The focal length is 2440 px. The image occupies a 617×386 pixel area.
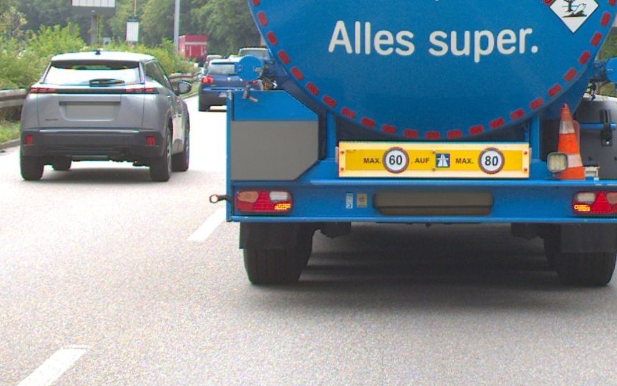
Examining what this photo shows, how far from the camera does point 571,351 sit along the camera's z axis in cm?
1308

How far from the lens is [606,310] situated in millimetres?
15074

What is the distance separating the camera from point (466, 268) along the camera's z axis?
59.2 feet

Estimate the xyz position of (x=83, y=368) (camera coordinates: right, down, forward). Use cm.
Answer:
(-111, 86, 1223)

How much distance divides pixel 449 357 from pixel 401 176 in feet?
10.8

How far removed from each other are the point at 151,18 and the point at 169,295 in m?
55.0

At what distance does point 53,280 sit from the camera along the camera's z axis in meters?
16.9

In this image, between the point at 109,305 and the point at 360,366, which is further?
the point at 109,305

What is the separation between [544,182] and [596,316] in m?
1.26

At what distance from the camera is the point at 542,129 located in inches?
558

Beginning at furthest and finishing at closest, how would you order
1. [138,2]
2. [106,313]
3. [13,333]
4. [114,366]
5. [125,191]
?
1. [138,2]
2. [125,191]
3. [106,313]
4. [13,333]
5. [114,366]

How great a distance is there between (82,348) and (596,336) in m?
2.92

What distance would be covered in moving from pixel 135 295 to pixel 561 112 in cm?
325

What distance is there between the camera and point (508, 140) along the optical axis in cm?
1412

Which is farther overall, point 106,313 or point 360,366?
point 106,313

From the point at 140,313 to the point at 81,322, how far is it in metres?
0.57

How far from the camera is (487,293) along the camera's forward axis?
53.1 feet

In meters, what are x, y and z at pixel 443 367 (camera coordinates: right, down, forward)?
(0.68, 0.87, 12.26)

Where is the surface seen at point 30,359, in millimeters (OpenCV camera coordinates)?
(-1415, 841, 12562)

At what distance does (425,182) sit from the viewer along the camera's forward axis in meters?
13.8

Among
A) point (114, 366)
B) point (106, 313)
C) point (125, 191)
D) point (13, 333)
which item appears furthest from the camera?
point (125, 191)

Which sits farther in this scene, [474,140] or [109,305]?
[109,305]

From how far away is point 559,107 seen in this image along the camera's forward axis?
14105mm
